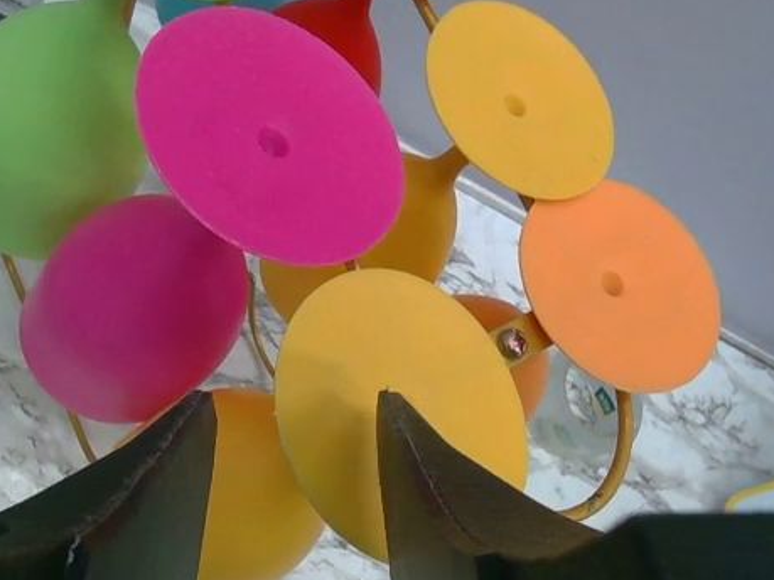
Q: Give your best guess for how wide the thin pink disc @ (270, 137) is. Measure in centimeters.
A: 7
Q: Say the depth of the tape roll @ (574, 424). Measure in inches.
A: 23
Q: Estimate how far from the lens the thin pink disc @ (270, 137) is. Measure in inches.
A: 7
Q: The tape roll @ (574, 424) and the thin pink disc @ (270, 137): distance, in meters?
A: 0.49
